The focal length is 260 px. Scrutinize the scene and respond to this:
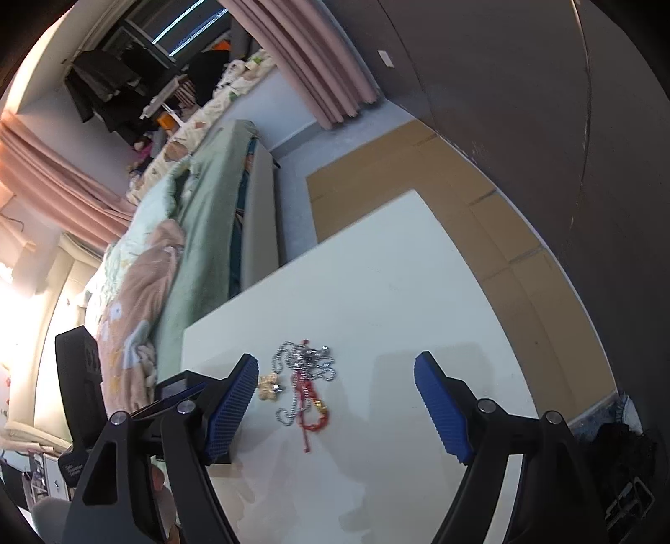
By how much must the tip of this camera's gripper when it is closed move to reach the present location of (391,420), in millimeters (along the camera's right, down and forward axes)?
(46, 74, 59)

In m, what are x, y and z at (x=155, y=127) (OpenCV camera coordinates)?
(-1.813, -1.615, 1.749)

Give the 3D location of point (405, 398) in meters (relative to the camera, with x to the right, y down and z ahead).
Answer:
(0.058, 0.091, 0.191)

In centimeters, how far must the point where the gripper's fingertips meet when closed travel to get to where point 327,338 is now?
13.0

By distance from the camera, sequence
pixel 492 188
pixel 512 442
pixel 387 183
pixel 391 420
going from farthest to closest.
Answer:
pixel 387 183
pixel 492 188
pixel 391 420
pixel 512 442

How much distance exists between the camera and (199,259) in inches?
22.32

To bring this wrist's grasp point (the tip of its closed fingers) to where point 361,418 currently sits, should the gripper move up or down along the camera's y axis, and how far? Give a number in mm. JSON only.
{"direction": "down", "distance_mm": 78}

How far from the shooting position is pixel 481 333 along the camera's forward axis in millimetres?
179

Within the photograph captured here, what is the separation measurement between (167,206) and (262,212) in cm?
39.3

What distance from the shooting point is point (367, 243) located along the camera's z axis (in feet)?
0.93

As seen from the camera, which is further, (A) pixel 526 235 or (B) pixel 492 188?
(B) pixel 492 188

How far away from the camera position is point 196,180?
2.839 feet

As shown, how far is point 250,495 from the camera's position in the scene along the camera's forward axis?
0.21m

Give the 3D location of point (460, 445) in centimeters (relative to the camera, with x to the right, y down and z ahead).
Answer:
(4.0, 5.0, 6.3)

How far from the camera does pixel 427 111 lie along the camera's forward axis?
89.5 cm

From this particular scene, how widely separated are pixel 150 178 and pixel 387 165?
1701 millimetres

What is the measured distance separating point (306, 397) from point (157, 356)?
417 mm

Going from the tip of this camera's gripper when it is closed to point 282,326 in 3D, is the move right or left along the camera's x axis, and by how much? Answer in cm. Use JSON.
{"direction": "left", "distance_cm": 6.4}

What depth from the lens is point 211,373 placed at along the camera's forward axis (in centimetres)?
33.1

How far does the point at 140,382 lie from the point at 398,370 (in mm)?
500

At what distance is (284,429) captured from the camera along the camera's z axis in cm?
23.4

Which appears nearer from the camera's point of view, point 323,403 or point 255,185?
point 323,403

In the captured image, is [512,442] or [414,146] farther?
[414,146]

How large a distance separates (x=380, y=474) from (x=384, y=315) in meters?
0.14

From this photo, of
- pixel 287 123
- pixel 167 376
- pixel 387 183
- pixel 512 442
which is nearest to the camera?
pixel 512 442

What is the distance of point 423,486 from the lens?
146 millimetres

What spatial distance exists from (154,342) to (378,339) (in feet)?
1.74
